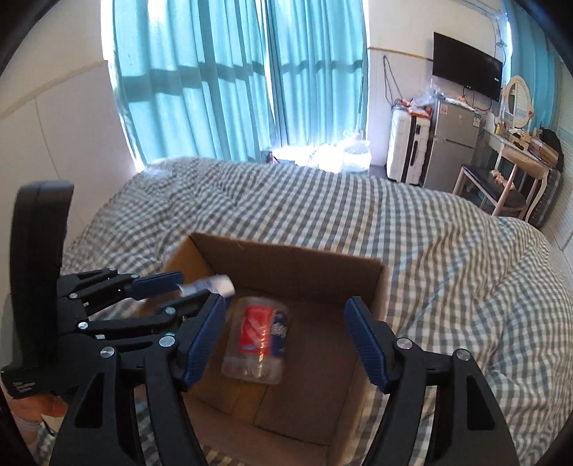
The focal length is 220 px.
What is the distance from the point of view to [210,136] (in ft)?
4.045

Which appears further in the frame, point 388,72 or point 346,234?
point 388,72

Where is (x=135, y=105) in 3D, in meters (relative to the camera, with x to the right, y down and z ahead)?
(-0.685, -0.613, 0.690)

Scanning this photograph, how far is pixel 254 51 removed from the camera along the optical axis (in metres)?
1.369

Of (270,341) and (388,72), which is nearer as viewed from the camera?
(270,341)

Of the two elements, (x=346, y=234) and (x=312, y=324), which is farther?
(x=346, y=234)

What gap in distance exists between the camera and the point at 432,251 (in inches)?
11.45

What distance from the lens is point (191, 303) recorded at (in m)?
0.147

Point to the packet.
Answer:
(211, 285)

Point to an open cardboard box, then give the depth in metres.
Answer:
[287,262], 0.221 metres

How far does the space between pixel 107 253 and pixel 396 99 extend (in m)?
2.162

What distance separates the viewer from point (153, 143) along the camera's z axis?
89.1 cm

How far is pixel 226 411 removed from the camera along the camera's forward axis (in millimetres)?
195

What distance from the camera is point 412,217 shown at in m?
0.343

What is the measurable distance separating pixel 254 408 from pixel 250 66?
6.655ft

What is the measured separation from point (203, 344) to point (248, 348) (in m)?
0.134

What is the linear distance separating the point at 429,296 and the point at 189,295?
0.936 ft

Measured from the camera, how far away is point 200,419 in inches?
7.24

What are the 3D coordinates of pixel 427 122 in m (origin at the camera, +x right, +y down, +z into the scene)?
(1.039, -0.862, 1.208)
